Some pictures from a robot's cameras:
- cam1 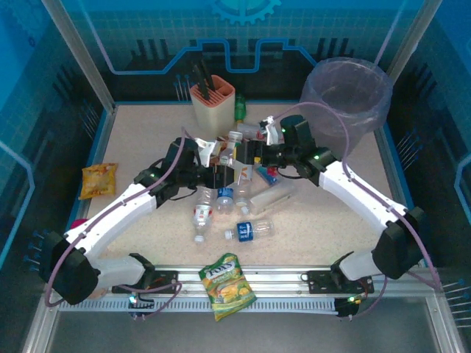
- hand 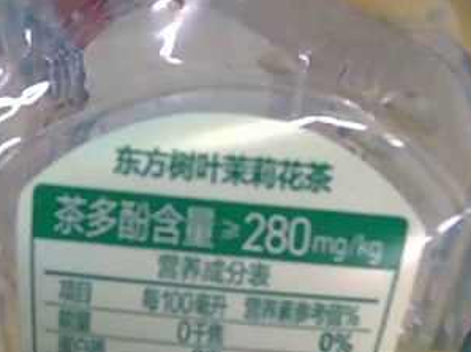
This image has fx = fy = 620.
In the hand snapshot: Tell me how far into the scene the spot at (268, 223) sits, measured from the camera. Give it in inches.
Relative to the camera, the spot at (268, 223) sits at a depth of 2.0 inches.
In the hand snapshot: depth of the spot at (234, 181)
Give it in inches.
The picture puts the spot at (234, 181) at a depth of 1.9 inches.
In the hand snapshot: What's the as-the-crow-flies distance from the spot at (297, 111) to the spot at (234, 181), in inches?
Measured in 3D, the distance from the spot at (297, 111) to the spot at (234, 181) is 0.3 inches.
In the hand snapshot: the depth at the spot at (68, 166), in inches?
The z-distance from the camera to the spot at (68, 166) is 1.9 inches.
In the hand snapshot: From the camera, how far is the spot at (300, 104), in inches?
The z-distance from the camera to the spot at (300, 104) is 2.0 inches.
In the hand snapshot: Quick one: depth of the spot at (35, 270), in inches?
Measured from the camera, the spot at (35, 270) is 2.0 inches away.
